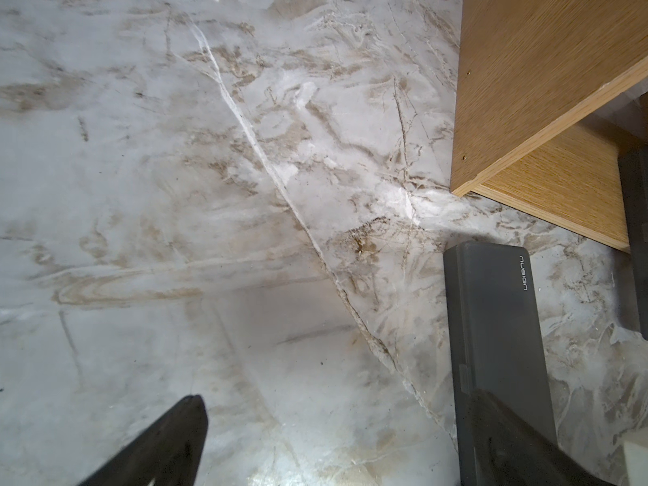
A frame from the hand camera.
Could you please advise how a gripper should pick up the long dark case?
Grip it across its narrow width.
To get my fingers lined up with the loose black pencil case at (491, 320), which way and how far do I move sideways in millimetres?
right 117 mm
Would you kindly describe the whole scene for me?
The view looks down on a glossy, pale marble-patterned surface with white and brown veins, much of it empty. On the right are a light brown wooden structure and a long dark case, with another dark item partly visible at the right edge. Two dark gripper fingers reach in from the bottom.
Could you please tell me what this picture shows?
It shows a dark grey case lying on a marble-patterned surface beside a piece of wooden furniture, with dark gripper fingers at the bottom edge.
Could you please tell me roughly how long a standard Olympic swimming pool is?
50 metres
